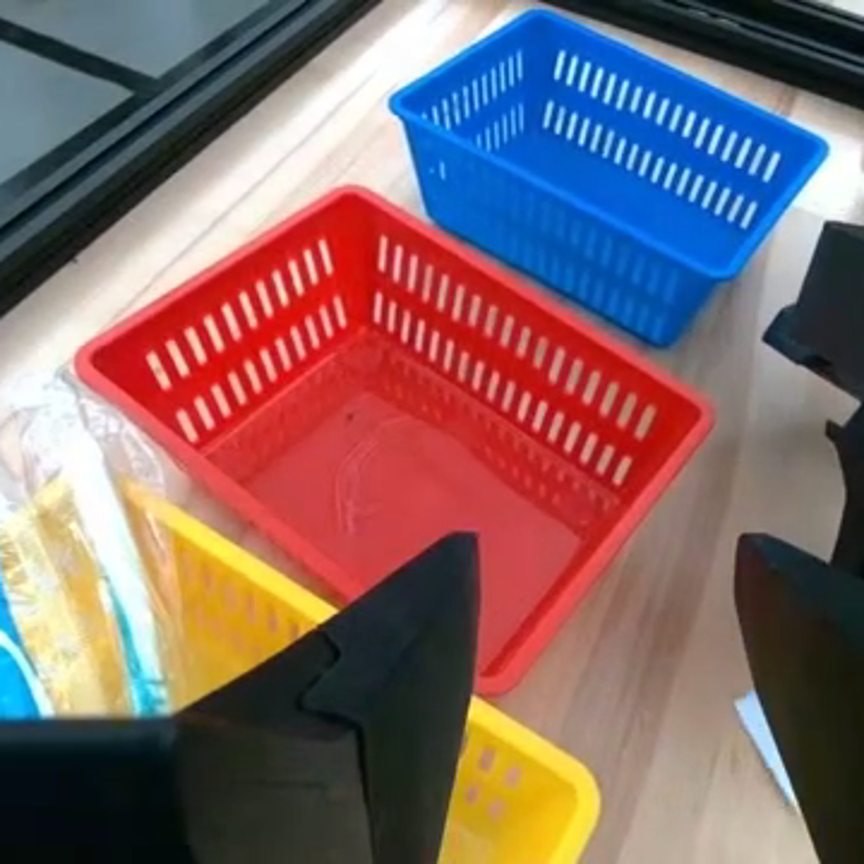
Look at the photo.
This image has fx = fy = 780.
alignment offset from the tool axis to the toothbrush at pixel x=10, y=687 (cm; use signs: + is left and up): [+12.2, -4.9]
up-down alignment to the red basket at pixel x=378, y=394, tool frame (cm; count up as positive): -2.8
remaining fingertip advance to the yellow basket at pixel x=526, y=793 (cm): 4.6
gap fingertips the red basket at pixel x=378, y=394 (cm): 19.6
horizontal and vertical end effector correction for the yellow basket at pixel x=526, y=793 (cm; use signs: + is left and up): [+1.4, -8.4]
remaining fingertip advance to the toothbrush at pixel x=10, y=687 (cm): 3.7
